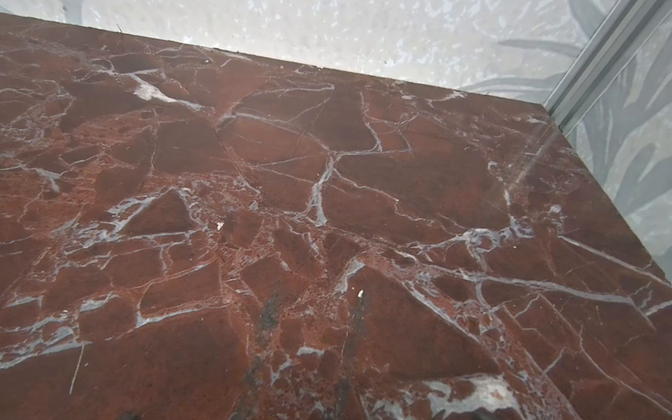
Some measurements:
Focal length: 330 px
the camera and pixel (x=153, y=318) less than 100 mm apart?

No

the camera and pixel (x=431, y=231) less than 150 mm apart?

No

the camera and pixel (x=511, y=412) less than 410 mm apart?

Yes

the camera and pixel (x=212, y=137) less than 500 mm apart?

Yes

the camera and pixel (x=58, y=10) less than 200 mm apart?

No

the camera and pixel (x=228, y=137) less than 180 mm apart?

No

